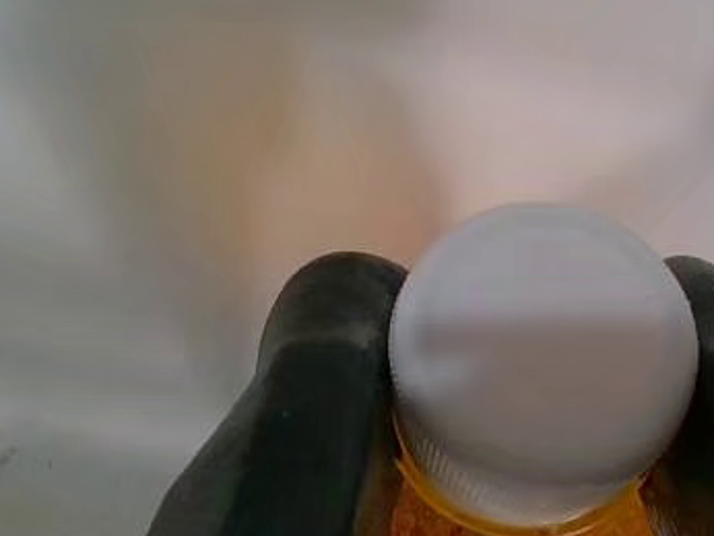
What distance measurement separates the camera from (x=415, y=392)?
74 mm

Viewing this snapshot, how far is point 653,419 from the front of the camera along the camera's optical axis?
7.2 centimetres

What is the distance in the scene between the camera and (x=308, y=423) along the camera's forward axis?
6.5 centimetres

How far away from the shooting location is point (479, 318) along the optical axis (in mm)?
75

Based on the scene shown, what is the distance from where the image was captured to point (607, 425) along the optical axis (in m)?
0.072

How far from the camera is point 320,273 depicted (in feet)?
0.287

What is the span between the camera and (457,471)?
7.6cm

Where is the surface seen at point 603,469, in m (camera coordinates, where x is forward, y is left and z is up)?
(0.072, -0.022, -0.018)

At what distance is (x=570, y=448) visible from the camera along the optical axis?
0.236 ft

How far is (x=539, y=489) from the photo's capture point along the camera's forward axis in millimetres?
73
